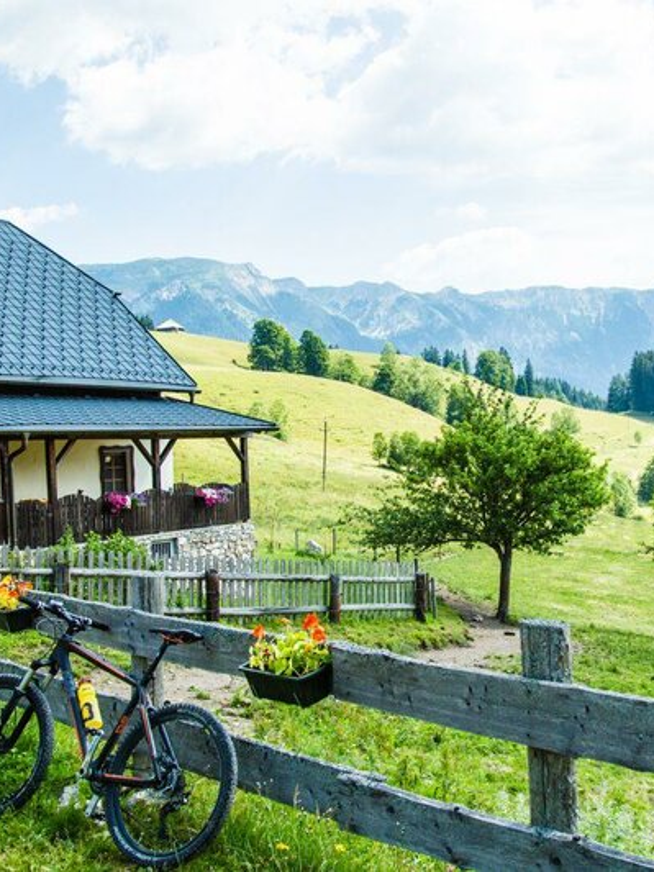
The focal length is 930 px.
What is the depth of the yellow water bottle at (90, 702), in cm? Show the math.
Edge pixels: (82, 678), (95, 732)
True size ≈ 33.9 cm
Size in pixels = √((95 − 82)² + (732 − 678)²) = 56 px
Distance from the camera = focal length × true size ÷ size in pixels = 930 × 33.9 ÷ 56 = 563.0 cm
